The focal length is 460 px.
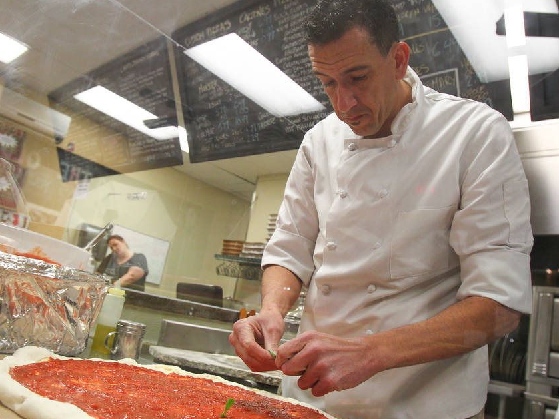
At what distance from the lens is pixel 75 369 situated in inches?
43.8

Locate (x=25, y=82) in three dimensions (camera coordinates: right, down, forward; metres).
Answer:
(-1.12, -0.56, 2.02)

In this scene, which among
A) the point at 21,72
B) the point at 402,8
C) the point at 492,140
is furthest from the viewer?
the point at 21,72

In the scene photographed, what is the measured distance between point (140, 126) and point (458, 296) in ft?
6.03

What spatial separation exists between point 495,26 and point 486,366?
34.5 inches

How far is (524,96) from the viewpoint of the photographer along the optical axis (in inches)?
49.1

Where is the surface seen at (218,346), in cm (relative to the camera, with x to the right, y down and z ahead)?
(-24, 54, 182)

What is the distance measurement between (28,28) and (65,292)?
1212 mm

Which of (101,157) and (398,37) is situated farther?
(101,157)

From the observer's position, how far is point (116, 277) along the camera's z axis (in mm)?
2679

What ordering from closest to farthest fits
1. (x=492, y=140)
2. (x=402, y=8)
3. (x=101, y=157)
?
1. (x=492, y=140)
2. (x=402, y=8)
3. (x=101, y=157)

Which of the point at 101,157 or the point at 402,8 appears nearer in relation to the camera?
the point at 402,8

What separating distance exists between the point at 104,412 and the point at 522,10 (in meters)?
1.31

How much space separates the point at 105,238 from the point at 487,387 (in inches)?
88.7

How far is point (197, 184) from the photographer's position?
2.43m

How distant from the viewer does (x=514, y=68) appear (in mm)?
1224

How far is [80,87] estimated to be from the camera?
7.17 feet

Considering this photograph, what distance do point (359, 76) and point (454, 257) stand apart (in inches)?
20.9

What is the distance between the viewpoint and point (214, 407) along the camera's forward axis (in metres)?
1.00

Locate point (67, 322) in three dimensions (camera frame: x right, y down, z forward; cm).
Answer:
(-62, 33, 134)

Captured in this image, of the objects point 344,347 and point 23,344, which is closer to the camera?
point 344,347

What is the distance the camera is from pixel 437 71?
4.58 ft

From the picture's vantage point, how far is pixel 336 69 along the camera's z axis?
4.04 feet
